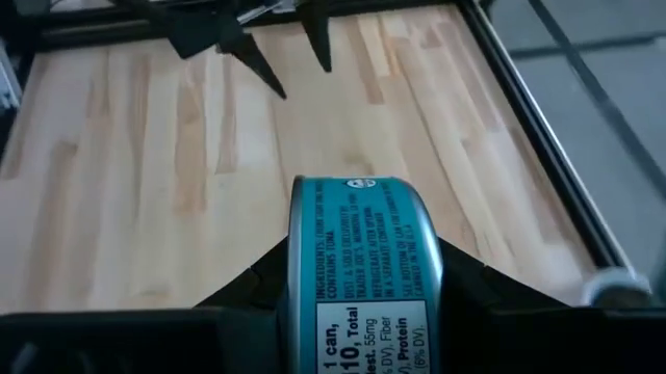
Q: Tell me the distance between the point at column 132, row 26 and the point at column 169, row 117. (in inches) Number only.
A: 7.9
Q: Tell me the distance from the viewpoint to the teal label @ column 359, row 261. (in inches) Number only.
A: 2.8
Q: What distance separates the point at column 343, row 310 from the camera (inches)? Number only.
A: 2.6
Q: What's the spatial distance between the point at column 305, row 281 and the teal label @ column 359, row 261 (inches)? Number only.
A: 0.5
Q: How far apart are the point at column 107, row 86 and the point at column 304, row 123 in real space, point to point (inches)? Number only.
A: 12.4
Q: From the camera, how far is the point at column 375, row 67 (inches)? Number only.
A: 21.3
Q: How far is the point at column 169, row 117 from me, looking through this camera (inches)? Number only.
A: 19.4
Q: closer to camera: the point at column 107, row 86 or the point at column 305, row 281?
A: point at column 305, row 281
